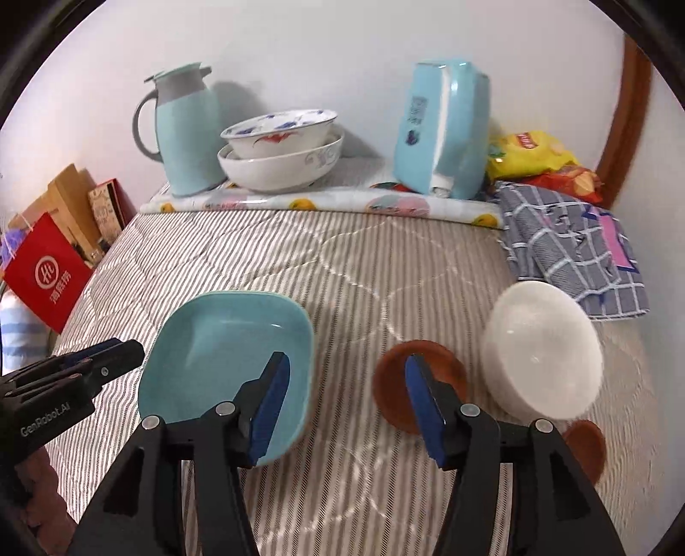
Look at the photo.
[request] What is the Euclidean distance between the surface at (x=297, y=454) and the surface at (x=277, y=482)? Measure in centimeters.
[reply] 2.8 centimeters
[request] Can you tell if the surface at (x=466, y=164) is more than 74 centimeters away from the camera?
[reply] no
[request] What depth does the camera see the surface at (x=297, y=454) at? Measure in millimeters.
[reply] 168 millimeters
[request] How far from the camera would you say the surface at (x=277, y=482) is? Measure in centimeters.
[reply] 15.3 centimeters
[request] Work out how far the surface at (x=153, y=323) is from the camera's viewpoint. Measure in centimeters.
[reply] 23.9 centimeters
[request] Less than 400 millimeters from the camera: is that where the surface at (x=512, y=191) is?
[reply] yes
